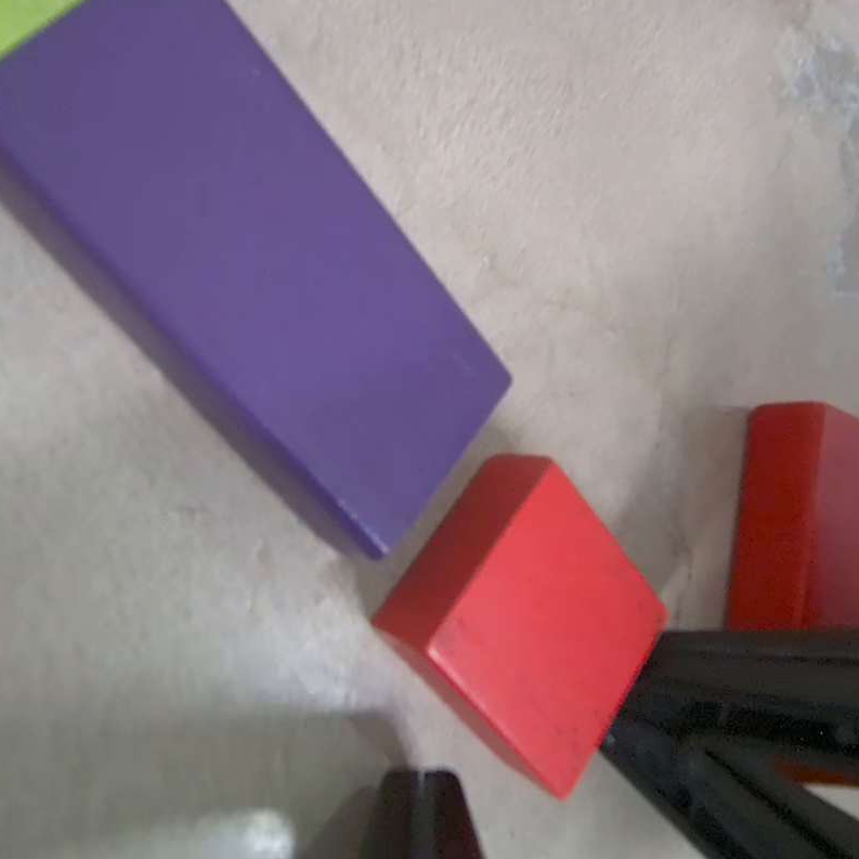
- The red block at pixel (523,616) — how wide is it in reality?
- I'd estimate 0.034 metres.
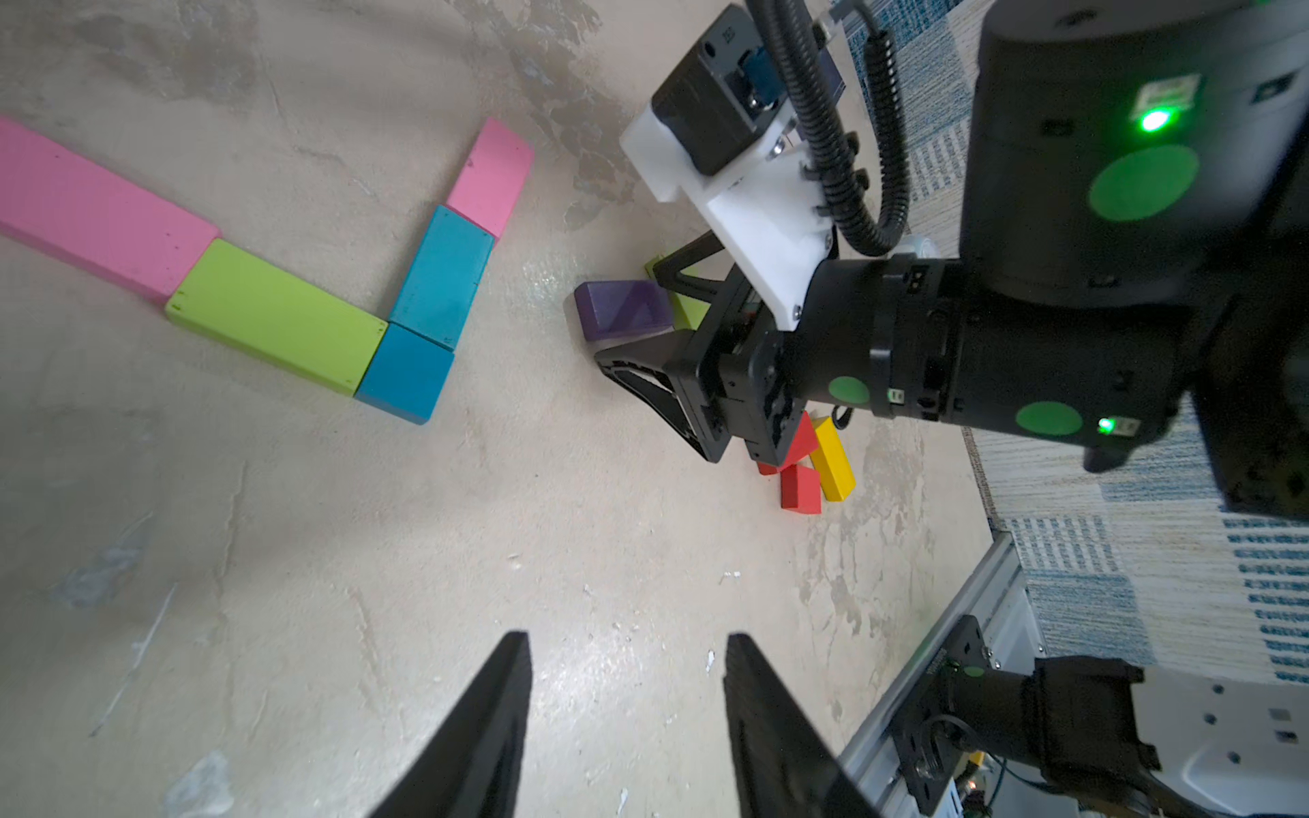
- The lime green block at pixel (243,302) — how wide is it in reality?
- I'd estimate 0.030 metres.
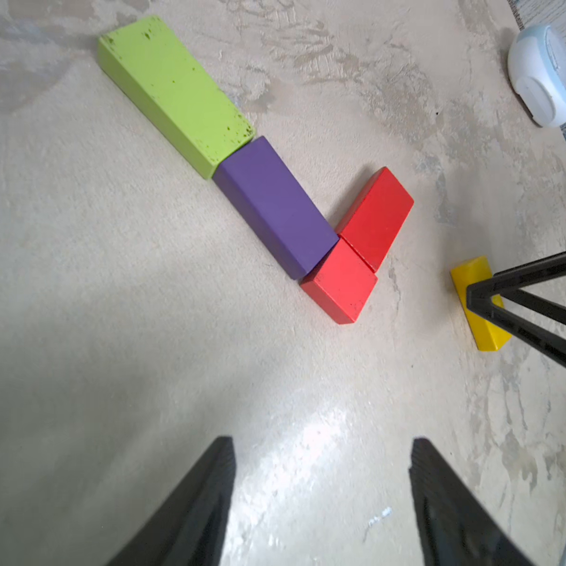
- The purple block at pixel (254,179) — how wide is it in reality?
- I'd estimate 0.031 metres.
